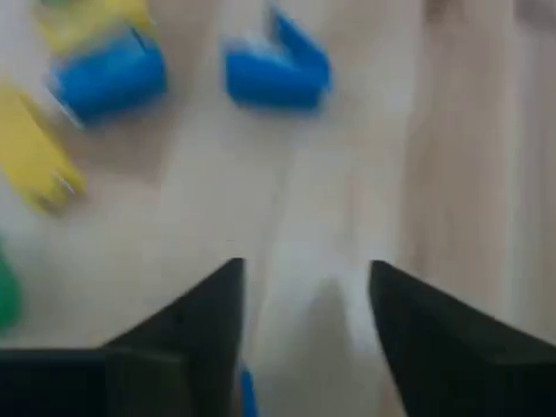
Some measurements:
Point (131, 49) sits 13.1 cm from the camera.
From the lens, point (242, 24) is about 16.0 cm away.
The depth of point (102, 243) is 12.6 cm.
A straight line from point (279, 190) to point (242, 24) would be 7.6 cm long.
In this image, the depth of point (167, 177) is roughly 13.6 cm.
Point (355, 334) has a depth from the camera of 12.5 cm.
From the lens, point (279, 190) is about 13.9 cm away.
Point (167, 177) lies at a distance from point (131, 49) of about 4.6 cm.
